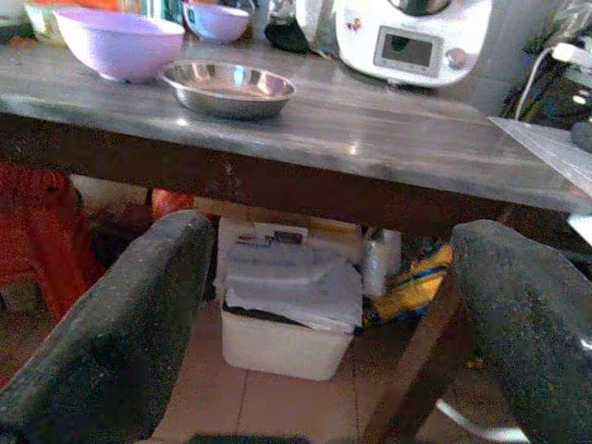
Estimate depth: the point at (471, 24). Around 0.697 m
Has the point at (293, 295) got more than 0.3 m of space between it and the camera? Answer yes or no. Yes
how far the point at (491, 172) from the point at (254, 227) Around 0.647 m
